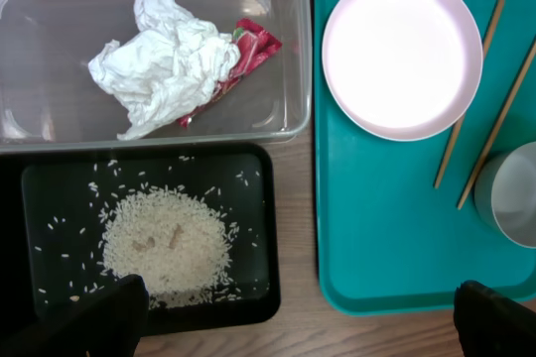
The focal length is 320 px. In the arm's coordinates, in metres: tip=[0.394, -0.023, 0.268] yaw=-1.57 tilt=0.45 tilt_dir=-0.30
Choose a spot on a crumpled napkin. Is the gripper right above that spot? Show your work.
Crumpled napkin: pixel (163, 59)
Spot straight below the gripper: (267, 202)
Offset right in the picture ≈ -0.101 m
Offset up in the picture ≈ 0.139 m
Picture right, in the arm's axes = (cos(yaw), sin(yaw)) = (cos(-1.57), sin(-1.57)) = (0.001, -1.000)
Picture up, in the arm's axes = (-sin(yaw), cos(yaw)) = (1.000, 0.001)
Move = offset right × picture right + offset up × picture up = -0.101 × (0.001, -1.000) + 0.139 × (1.000, 0.001) = (0.139, 0.101) m
Goal = tip + move = (0.394, -0.023) + (0.139, 0.101) = (0.533, 0.078) m
Distance to move = √(0.139² + 0.101²) = 0.172 m
Lined up (within 0.02 m)? 0.172 ≥ 0.02, so no
